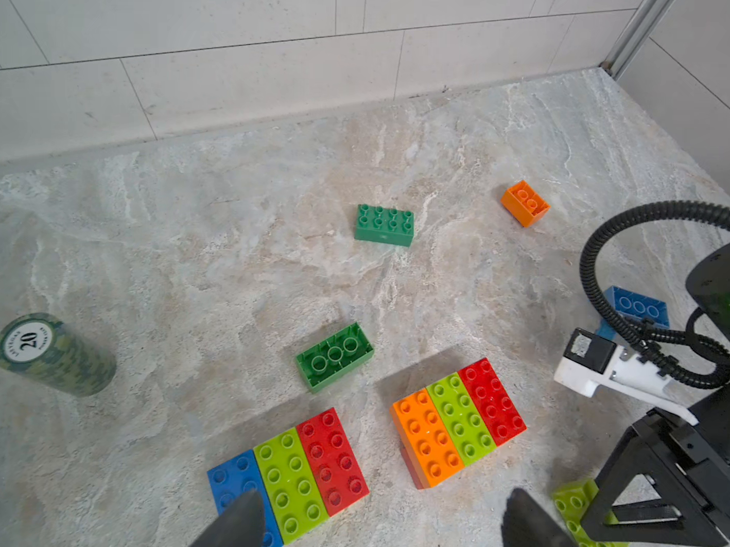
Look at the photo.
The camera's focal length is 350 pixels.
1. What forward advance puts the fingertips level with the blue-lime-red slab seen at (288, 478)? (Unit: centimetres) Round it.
10 centimetres
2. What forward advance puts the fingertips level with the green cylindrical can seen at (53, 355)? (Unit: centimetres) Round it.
13 centimetres
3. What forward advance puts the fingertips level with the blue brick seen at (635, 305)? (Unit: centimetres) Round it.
27 centimetres
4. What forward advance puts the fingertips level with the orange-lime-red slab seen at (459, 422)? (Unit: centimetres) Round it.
14 centimetres
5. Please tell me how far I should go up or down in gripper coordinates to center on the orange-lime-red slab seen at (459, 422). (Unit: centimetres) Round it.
Down by 11 centimetres
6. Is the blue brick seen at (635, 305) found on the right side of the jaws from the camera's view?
Yes
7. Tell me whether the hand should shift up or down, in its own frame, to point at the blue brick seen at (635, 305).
Down
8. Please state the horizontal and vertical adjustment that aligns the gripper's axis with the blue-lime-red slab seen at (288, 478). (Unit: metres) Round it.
Left by 0.07 metres; down by 0.12 metres
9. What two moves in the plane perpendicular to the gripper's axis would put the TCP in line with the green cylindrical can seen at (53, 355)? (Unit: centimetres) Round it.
Left by 22 centimetres; down by 4 centimetres
